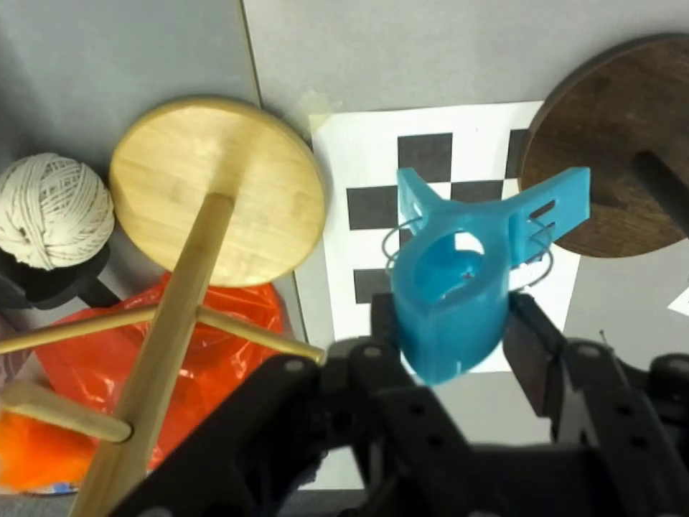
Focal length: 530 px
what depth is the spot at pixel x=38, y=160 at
Roughly 36 centimeters.
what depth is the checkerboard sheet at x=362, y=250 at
Roughly 44 centimeters.
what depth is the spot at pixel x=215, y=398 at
Roughly 47 centimeters.
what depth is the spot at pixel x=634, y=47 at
Roughly 33 centimeters.
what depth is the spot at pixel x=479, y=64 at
Roughly 35 centimeters.
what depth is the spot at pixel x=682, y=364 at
Roughly 12 centimeters.
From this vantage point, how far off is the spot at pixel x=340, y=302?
Roughly 48 centimeters.
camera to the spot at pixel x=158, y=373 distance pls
Roughly 26 centimeters.
